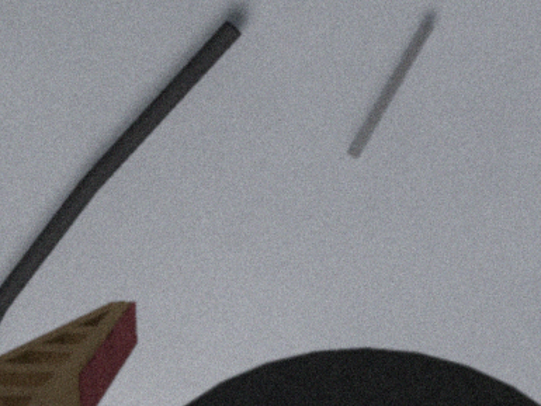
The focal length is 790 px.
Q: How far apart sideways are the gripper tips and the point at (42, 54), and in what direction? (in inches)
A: Left: 4.0 inches
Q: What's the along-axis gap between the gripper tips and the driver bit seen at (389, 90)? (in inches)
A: 3.8 inches
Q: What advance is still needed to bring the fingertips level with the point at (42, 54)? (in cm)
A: 9.7 centimetres
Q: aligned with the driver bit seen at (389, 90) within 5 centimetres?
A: Yes
